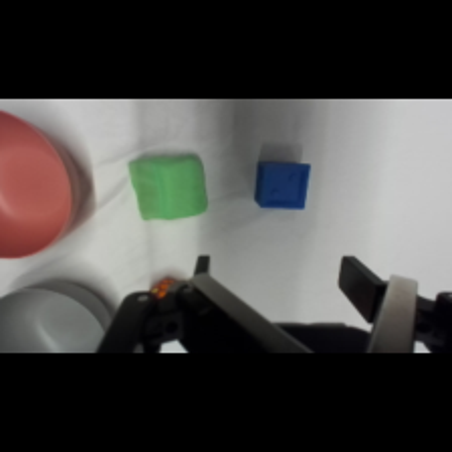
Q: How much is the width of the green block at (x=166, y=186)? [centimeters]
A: About 9.2 centimeters
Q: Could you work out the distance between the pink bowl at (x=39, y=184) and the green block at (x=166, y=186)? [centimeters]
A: About 18.6 centimeters
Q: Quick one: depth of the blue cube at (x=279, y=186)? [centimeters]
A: About 29.2 centimeters
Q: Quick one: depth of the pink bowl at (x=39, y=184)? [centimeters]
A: About 33.4 centimeters
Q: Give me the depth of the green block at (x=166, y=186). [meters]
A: About 0.300 meters
